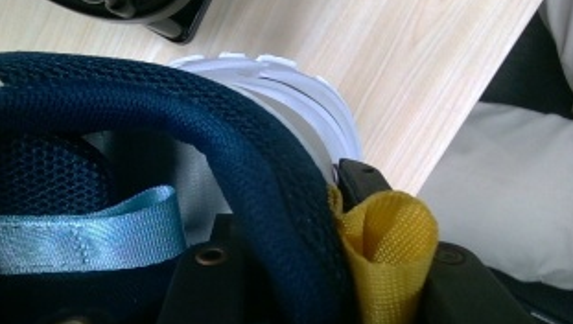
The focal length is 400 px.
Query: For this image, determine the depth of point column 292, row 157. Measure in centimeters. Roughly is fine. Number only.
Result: 8
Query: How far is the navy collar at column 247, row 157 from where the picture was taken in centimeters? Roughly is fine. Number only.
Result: 8
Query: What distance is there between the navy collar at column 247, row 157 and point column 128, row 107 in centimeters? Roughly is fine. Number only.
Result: 3
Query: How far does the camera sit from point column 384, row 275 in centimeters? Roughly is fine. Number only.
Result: 7
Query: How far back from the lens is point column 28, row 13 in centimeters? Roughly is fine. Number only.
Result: 34
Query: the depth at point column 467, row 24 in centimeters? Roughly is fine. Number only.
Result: 34
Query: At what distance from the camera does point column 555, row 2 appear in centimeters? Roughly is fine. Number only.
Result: 45
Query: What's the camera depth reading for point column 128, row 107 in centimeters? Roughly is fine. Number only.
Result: 8
